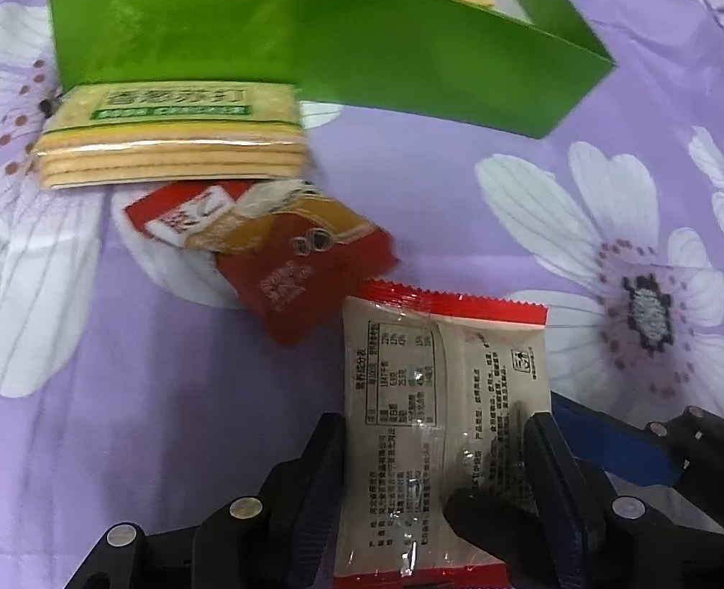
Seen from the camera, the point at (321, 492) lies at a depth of 9.2 cm.
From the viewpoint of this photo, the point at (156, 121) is 13.5 cm away.
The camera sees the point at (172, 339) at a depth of 13.2 cm.
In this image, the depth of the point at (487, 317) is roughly 14.0 cm.
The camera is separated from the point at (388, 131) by 20.3 cm.
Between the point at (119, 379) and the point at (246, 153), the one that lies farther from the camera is the point at (246, 153).
